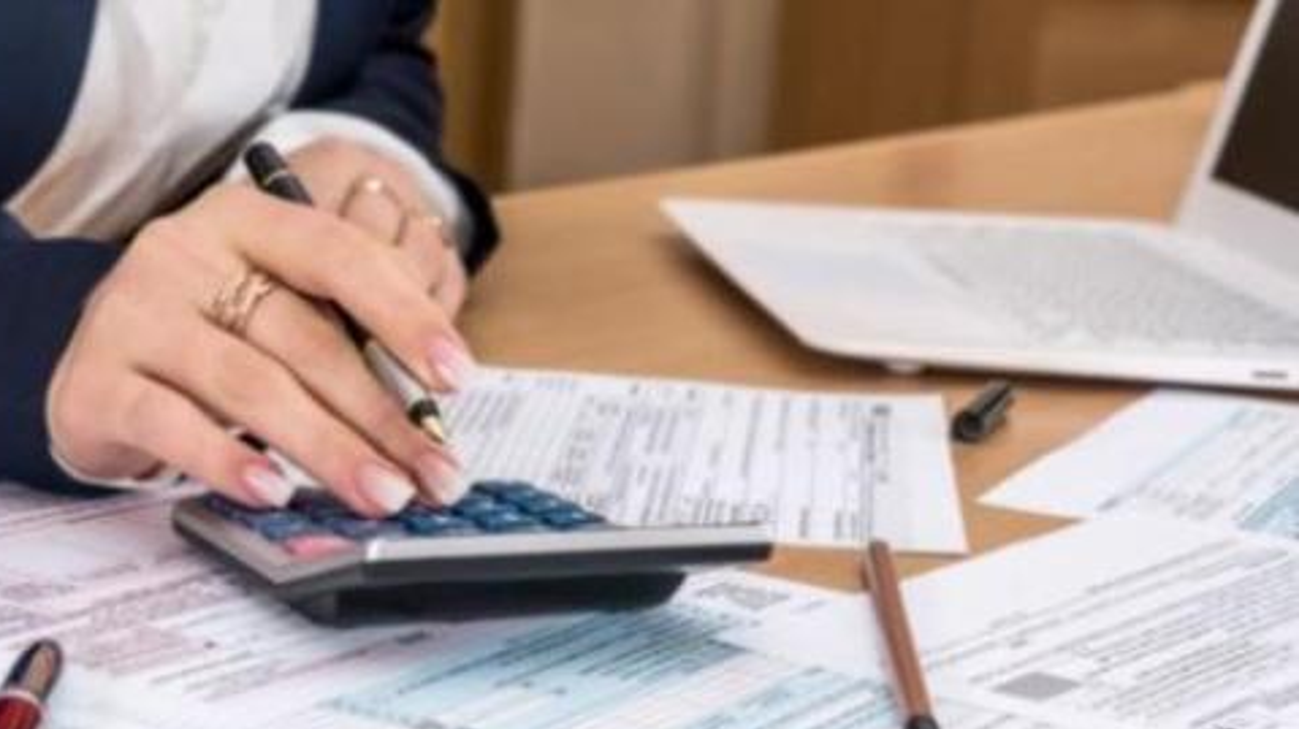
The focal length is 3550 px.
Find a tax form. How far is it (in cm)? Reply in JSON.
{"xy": [722, 456], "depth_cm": 125.7}
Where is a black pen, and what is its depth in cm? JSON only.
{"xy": [367, 345], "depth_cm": 109.6}
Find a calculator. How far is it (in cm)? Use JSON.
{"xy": [456, 556], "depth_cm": 100.4}
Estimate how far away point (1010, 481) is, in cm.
125.1
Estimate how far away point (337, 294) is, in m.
1.091
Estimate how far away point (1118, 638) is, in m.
1.076
